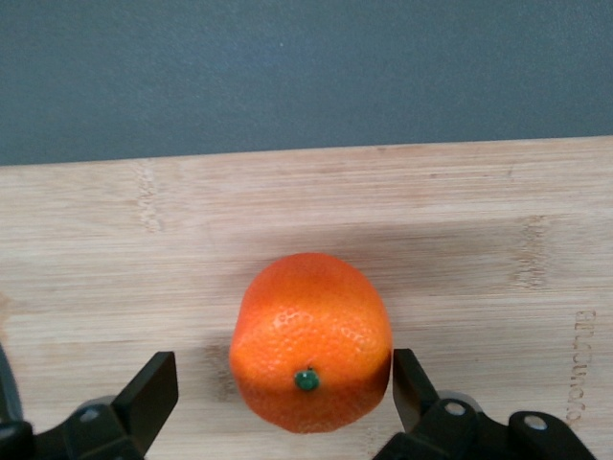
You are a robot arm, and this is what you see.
**Question:** fingers -> the orange at (310, 340): lateral, vertical, depth? [inches]
**Answer:** 0.4 to the right, then 1.1 up, then 1.4 back

